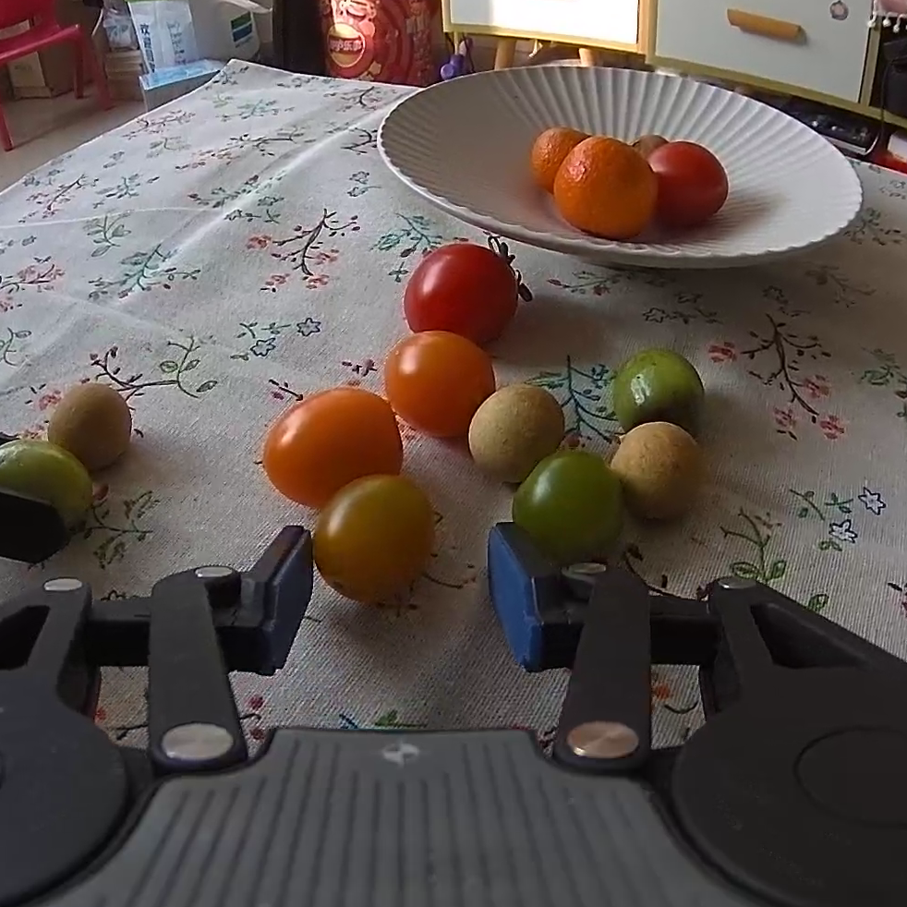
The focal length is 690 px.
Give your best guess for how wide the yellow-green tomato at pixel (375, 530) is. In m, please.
0.030

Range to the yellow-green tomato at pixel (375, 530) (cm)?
15.1

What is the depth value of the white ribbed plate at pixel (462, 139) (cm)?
30.1

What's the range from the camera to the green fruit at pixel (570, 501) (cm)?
15.2

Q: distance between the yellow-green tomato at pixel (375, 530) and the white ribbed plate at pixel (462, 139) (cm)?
21.1

